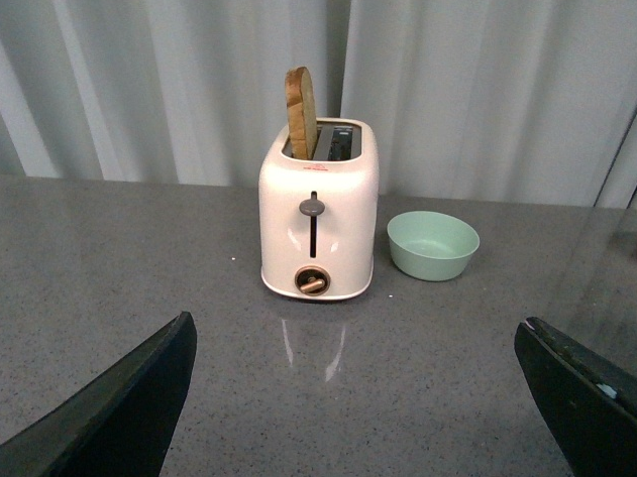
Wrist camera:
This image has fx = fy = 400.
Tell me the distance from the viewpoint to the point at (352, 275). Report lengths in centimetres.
44.4 centimetres
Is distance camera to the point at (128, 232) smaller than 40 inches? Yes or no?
yes
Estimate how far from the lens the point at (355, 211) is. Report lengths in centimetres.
40.0 centimetres
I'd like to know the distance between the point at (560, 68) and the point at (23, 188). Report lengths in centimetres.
94.2 centimetres
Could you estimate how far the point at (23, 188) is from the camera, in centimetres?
74.7 centimetres
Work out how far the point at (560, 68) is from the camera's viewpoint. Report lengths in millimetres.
606 millimetres
